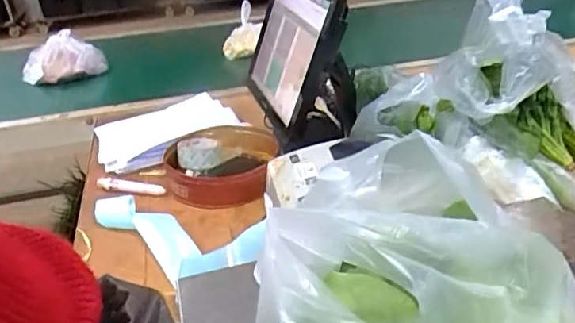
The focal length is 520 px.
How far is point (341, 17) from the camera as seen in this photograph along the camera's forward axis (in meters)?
0.892

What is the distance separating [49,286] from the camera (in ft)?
0.878

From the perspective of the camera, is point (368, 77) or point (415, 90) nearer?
point (415, 90)

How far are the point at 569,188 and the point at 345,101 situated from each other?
43.4 centimetres

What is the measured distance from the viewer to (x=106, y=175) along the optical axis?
42.27 inches

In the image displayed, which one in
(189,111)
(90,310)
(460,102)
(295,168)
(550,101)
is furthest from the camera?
(189,111)

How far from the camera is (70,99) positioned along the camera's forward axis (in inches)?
63.81

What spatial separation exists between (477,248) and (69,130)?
1.292m

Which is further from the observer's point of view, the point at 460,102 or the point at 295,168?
the point at 460,102

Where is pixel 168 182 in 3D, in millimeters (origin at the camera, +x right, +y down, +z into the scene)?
(-238, 41, 1047)

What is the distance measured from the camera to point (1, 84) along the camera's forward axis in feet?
5.493

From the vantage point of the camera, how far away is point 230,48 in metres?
1.715

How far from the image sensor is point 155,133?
4.537 ft

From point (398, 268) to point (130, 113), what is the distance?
116.4 centimetres

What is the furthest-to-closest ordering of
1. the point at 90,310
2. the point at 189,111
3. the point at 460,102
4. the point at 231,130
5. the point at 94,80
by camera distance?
the point at 94,80, the point at 189,111, the point at 231,130, the point at 460,102, the point at 90,310

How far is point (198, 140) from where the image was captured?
1121 mm

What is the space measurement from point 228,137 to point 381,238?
89.1 cm

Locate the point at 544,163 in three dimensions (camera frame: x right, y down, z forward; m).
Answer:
(0.436, 0.003, 0.886)

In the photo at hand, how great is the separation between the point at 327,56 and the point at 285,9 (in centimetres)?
19.2

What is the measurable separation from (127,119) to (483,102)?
895 mm

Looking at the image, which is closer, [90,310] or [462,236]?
[90,310]

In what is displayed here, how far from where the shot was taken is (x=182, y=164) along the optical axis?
3.528 ft

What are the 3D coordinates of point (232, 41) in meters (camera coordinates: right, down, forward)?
(-0.179, -0.391, 1.710)
